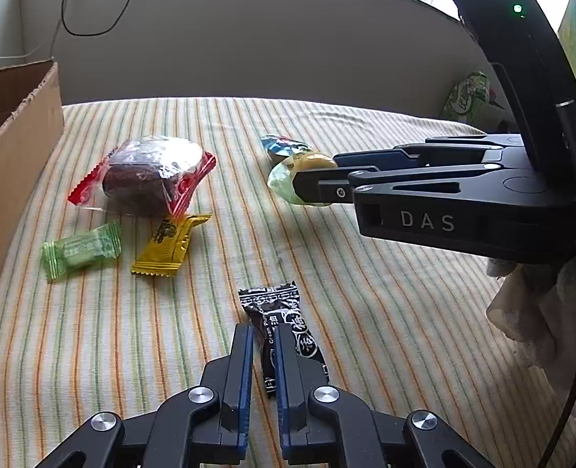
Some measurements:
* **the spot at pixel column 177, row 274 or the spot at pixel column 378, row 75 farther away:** spot at pixel column 378, row 75
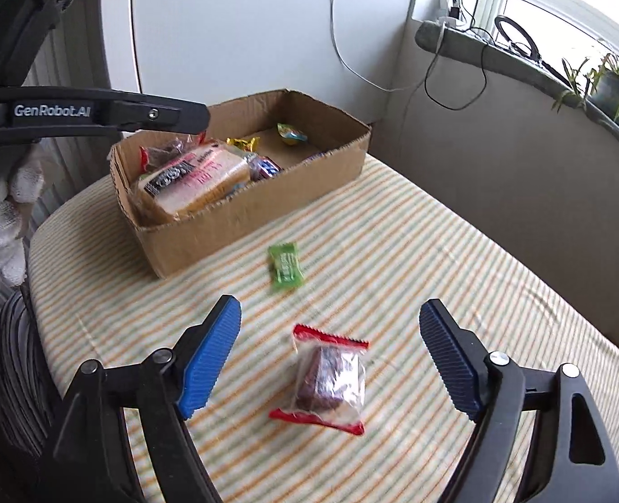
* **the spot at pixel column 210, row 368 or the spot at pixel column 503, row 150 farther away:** spot at pixel column 503, row 150
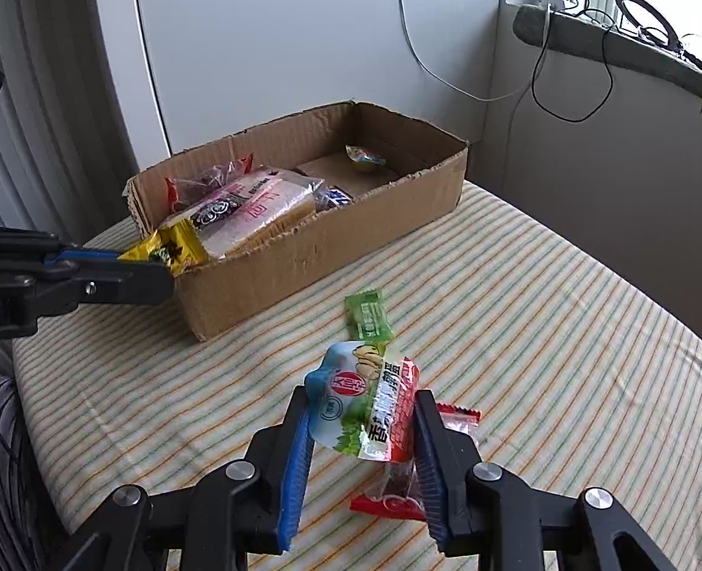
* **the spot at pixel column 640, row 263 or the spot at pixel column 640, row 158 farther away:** spot at pixel column 640, row 263
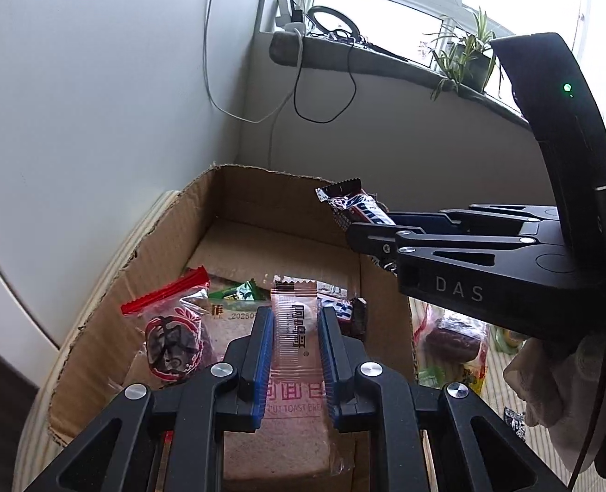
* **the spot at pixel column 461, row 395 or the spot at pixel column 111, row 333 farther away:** spot at pixel column 111, row 333
